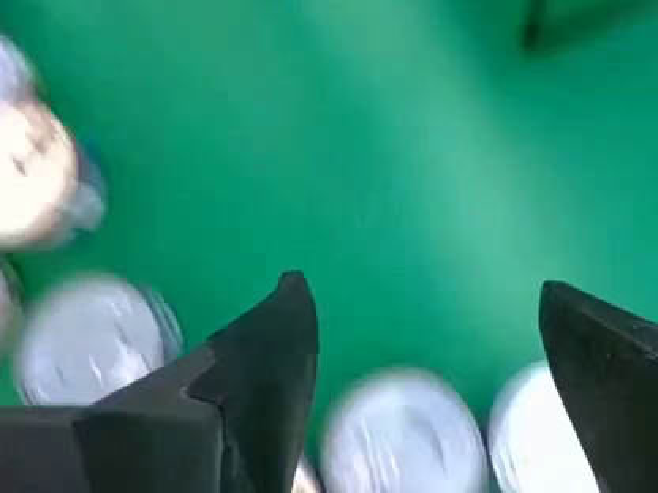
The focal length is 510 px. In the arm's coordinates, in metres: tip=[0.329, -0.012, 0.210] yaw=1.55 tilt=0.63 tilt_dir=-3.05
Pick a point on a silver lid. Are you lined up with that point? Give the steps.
Silver lid: pixel (404, 430)
Where the gripper would land if it went straight down: (433, 333)
Offset right in the image ≈ -0.016 m
Offset up in the image ≈ -0.049 m
Image right, in the arm's axes = (cos(yaw), sin(yaw)) = (cos(1.55), sin(1.55)) = (0.021, 1.000)
Image up, in the arm's axes = (-sin(yaw), cos(yaw)) = (-1.000, 0.021)
Move = offset right × image right + offset up × image up = -0.016 × (0.021, 1.000) + (-0.049) × (-1.000, 0.021) = (0.049, -0.017) m
Goal = tip + move = (0.329, -0.012) + (0.049, -0.017) = (0.378, -0.029) m
Distance to move = √(0.049² + (-0.017)²) = 0.052 m
Lined up (within 0.02 m)? 0.052 ≥ 0.02, so no
